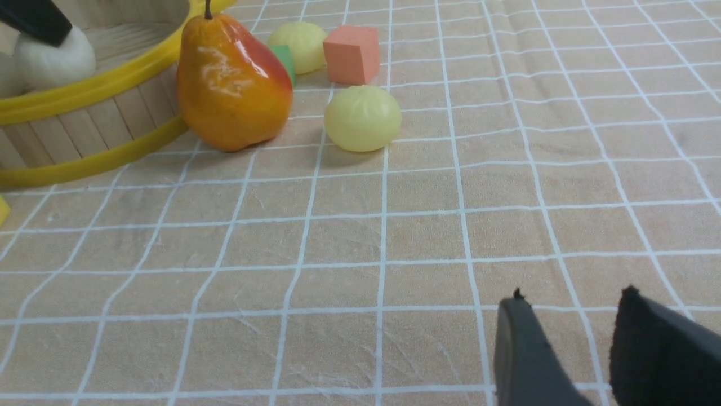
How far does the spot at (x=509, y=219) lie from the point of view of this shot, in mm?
314 mm
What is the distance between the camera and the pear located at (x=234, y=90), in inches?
13.8 in
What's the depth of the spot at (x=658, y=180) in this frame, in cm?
32.3 cm
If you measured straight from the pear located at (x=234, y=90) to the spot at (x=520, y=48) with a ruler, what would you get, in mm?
267 mm
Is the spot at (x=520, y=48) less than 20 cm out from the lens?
no
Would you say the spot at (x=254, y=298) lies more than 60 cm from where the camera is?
no
